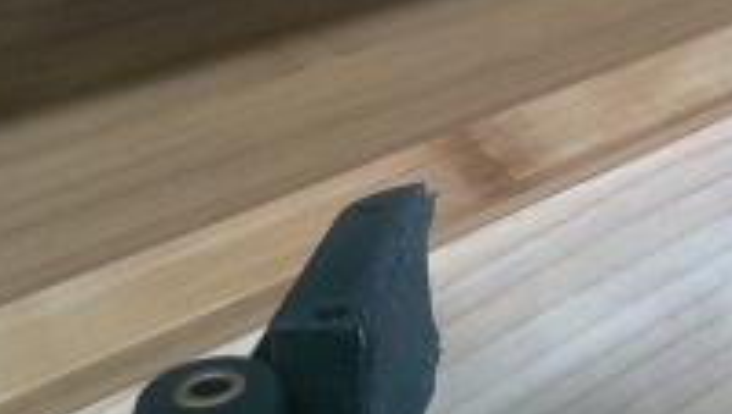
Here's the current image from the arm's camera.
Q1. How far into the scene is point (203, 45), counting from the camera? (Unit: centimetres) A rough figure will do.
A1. 21 centimetres

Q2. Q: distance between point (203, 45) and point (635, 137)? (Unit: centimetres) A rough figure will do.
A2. 11 centimetres

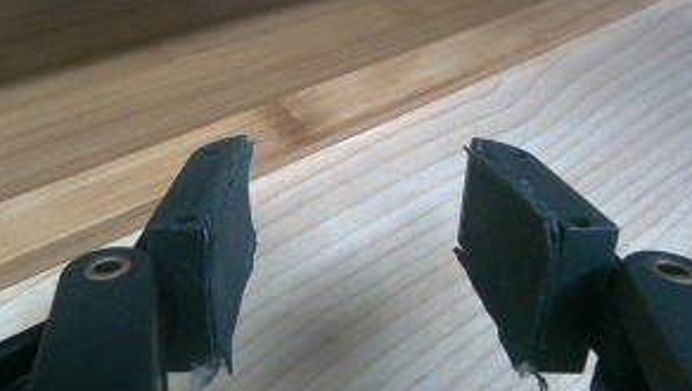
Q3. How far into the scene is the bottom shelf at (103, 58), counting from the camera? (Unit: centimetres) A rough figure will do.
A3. 18 centimetres

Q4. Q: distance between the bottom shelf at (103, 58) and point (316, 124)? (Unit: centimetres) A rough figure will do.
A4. 9 centimetres

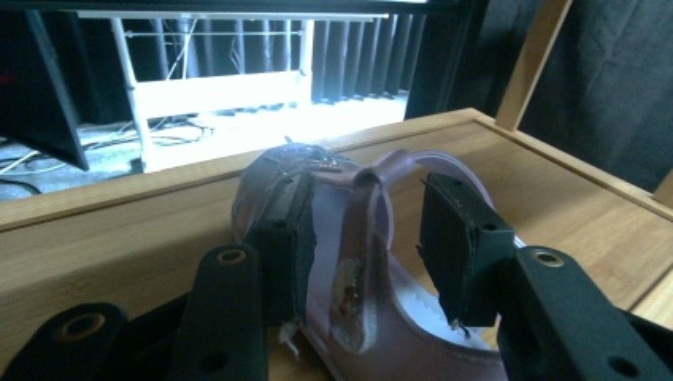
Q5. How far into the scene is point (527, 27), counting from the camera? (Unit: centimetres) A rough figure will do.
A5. 122 centimetres

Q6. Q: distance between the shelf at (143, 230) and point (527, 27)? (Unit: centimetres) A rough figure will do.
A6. 144 centimetres

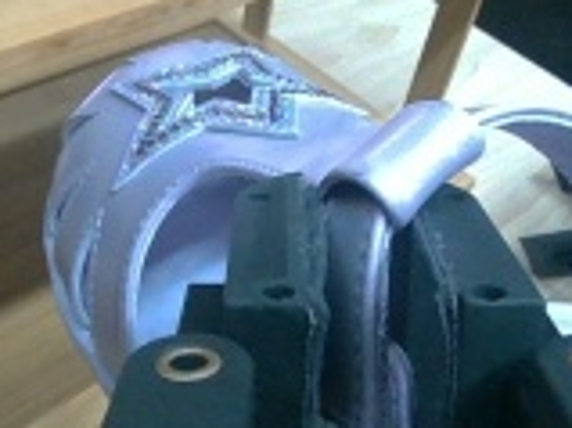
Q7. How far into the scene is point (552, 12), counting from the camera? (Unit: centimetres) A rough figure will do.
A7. 141 centimetres

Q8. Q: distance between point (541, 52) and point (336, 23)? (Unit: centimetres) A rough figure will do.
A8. 101 centimetres

